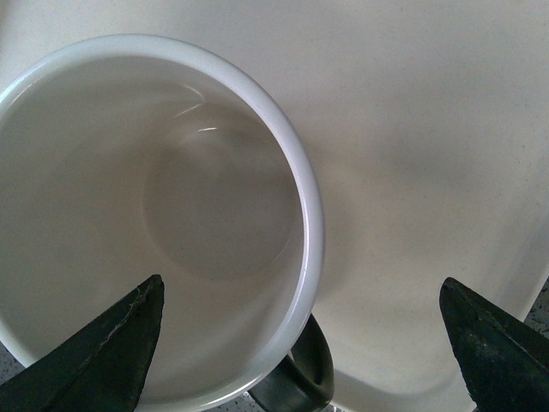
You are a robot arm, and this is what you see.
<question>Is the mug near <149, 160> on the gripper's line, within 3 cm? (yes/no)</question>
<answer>no</answer>
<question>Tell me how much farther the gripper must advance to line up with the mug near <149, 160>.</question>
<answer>7.9 cm</answer>
